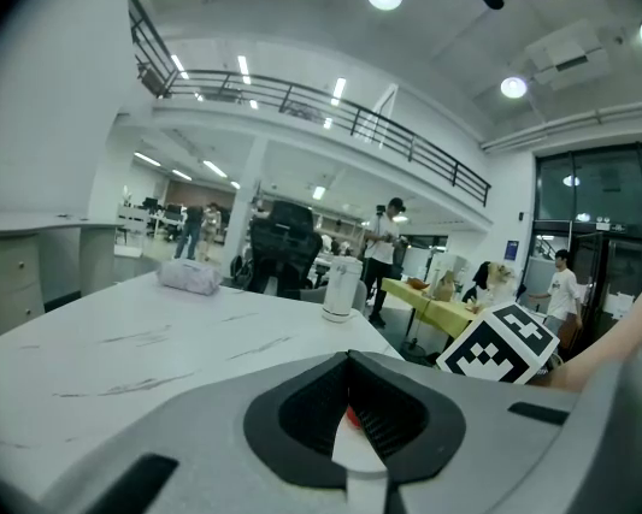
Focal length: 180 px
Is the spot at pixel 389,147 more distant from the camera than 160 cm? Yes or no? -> Yes
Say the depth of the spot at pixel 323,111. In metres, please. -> 2.977 m
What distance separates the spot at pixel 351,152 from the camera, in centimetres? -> 292.8 cm
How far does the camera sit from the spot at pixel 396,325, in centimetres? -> 252.3 cm
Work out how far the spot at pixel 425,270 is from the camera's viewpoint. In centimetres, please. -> 546.3 cm
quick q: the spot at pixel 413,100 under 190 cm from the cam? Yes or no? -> No
